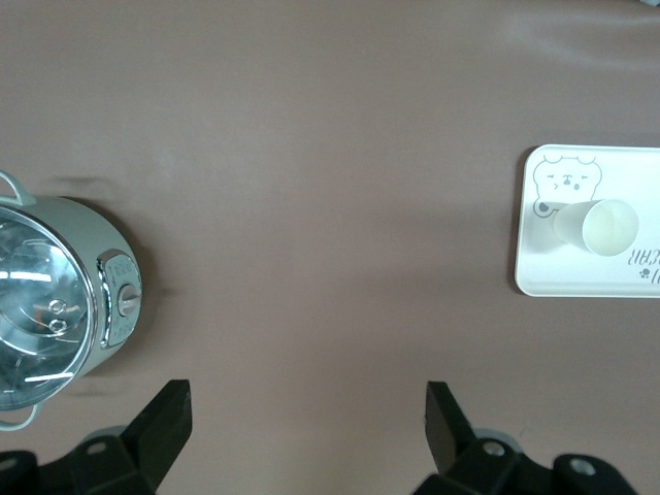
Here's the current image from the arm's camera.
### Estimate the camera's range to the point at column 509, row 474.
About 97 mm from the camera.

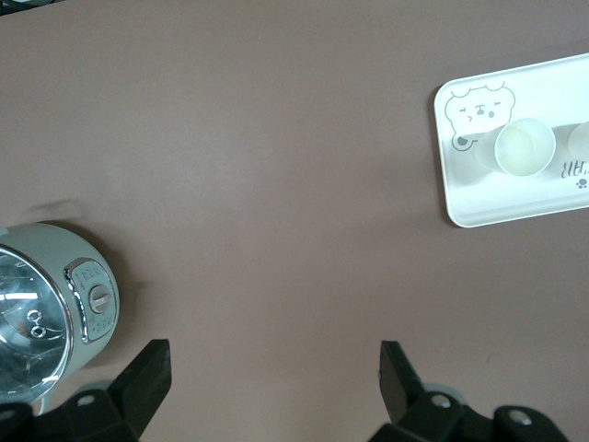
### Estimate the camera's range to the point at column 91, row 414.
About 101 mm from the camera.

